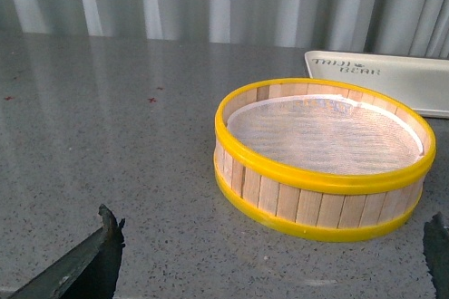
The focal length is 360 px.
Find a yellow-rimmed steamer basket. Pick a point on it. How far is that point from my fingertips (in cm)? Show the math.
Where the fingertips would meet: pixel (268, 234), depth ≈ 10.2 cm
Yellow-rimmed steamer basket: pixel (303, 202), depth ≈ 30.0 cm
Forward = object depth - fingertip depth = 30.0 - 10.2 = 19.8 cm
Right of the fingertips ≈ 4.6 cm
Down from the fingertips ≈ 1.5 cm
Distance = √(forward² + right² + down²) = √(19.8² + 4.6² + 1.5²) = 20.4 cm
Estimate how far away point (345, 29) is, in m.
0.799
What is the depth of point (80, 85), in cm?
58.9
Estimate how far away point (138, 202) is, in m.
0.347
